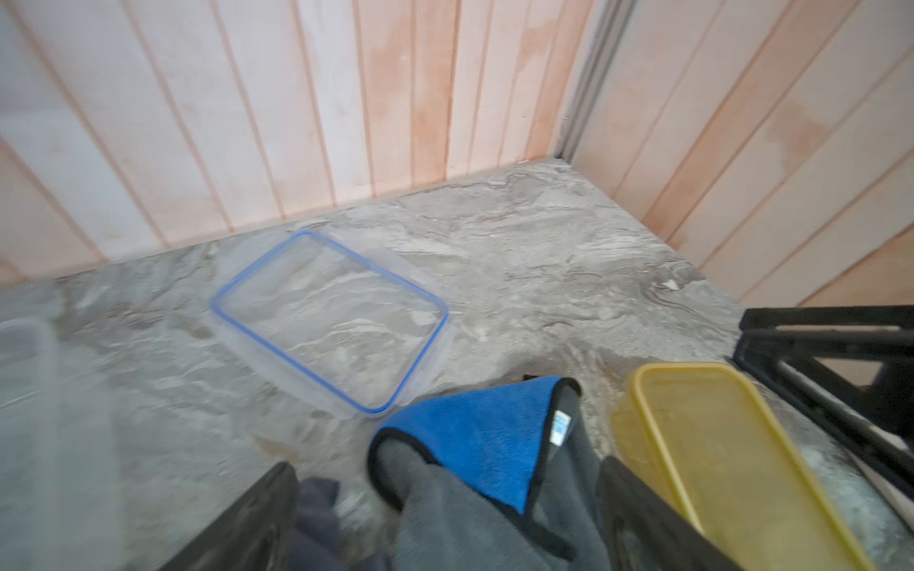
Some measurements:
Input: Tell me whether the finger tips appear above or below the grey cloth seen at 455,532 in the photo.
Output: Above.
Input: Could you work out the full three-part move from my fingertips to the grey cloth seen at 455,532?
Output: Right 0.4 cm; down 15.0 cm; forward 6.5 cm.
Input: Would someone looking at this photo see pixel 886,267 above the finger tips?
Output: Yep.
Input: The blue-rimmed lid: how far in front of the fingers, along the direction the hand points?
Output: Roughly 25.0 cm.
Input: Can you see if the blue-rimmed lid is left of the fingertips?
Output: Yep.
